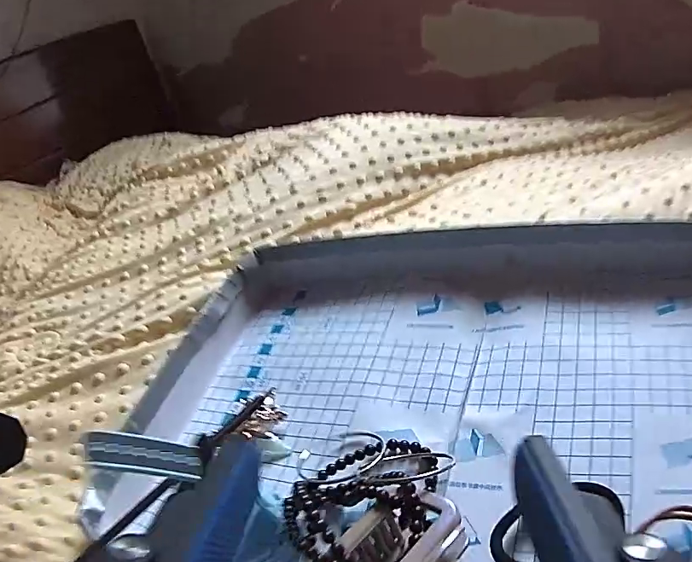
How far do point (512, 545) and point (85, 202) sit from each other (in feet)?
2.837

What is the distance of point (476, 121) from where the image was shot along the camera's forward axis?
62.7cm

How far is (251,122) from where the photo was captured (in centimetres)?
144.9

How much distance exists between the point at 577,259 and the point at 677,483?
157mm

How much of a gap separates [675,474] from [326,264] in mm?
271

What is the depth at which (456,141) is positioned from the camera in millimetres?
592

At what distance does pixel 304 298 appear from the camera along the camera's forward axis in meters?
0.384

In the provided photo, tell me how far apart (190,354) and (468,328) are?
0.185m

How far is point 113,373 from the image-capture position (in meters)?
0.385

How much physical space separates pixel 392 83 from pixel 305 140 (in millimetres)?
609

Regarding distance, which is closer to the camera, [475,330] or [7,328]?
[475,330]

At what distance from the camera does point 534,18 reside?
904 millimetres

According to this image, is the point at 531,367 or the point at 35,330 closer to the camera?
the point at 531,367

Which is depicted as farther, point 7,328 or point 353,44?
point 353,44

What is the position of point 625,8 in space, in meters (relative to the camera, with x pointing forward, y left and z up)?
(0.787, -0.511, 0.525)

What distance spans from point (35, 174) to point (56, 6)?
50.9cm

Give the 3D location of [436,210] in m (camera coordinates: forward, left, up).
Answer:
(0.482, -0.084, 0.066)

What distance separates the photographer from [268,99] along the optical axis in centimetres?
137.2

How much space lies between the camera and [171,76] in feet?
4.958

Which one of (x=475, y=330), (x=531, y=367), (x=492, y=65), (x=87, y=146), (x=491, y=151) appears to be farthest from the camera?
(x=87, y=146)

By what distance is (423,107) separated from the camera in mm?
1149

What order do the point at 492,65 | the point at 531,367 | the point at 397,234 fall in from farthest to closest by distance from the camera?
the point at 492,65, the point at 397,234, the point at 531,367

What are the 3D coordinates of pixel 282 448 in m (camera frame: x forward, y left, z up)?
(0.278, 0.036, -0.092)
